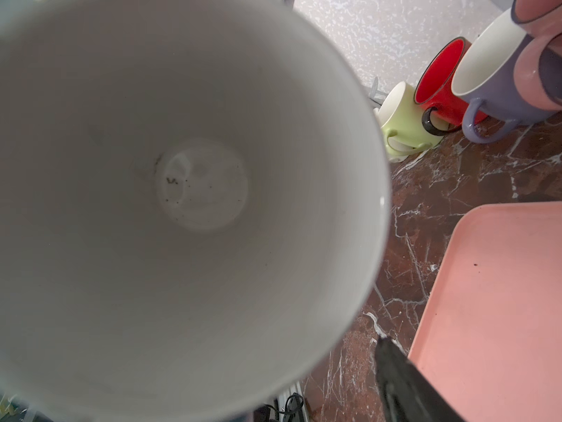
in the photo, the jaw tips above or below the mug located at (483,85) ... Below
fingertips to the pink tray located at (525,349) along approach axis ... 6.4 centimeters
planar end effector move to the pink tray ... Right 19.5 centimeters and down 9.5 centimeters
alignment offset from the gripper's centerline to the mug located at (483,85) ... Right 20.1 centimeters and up 8.7 centimeters
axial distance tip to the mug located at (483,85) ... 21.1 centimeters
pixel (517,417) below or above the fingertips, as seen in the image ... Below
